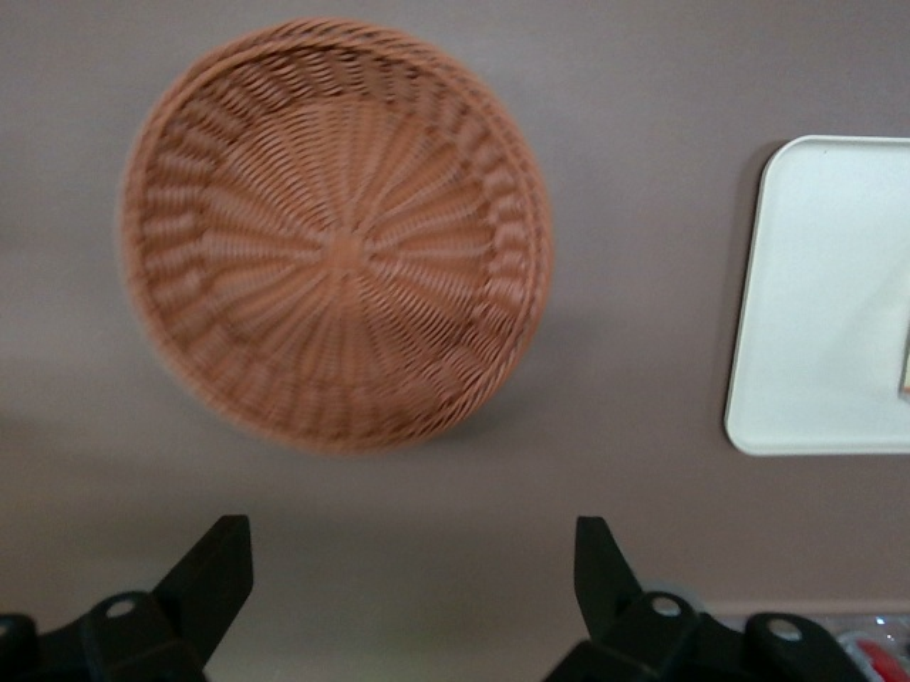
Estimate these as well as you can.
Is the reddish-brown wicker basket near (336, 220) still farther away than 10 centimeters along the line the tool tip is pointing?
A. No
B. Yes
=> B.
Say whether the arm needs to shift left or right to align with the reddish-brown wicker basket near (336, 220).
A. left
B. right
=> A.
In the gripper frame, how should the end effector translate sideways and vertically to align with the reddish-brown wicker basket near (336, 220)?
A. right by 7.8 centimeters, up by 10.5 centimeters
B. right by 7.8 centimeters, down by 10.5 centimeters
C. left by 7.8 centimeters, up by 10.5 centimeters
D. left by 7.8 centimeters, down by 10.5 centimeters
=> C.
